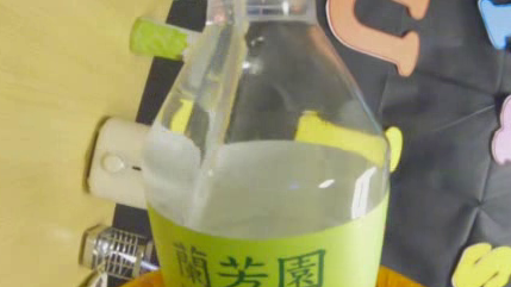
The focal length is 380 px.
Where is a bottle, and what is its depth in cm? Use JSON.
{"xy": [265, 157], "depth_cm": 7.8}
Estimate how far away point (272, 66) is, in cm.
8.5
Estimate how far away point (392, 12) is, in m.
0.921
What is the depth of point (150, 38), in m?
0.574
